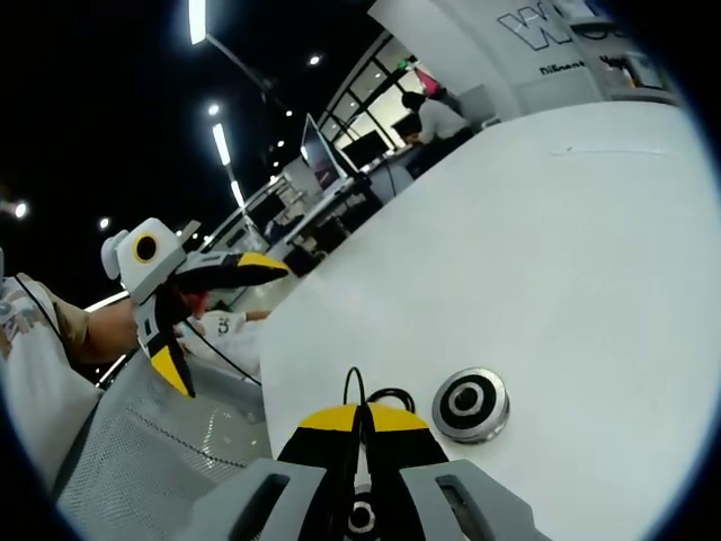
Between the spot at 406,191 and the spot at 454,140, the one lying at greater depth is the spot at 454,140.
Between the spot at 198,307 and the spot at 241,227, the one lying at greater depth is the spot at 241,227.
The nearer to the camera, of the spot at 480,328 and the spot at 410,258, is the spot at 480,328.
The 3D distance between the spot at 344,417 and the spot at 406,191 comes to 65 cm.
The spot at 344,417 is at a depth of 9 cm.
